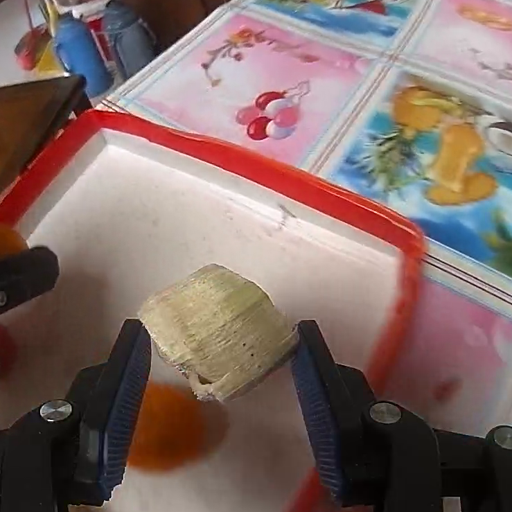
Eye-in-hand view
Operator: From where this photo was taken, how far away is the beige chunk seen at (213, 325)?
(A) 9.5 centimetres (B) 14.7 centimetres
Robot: A
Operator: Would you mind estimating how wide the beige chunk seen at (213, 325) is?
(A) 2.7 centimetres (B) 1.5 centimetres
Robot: A
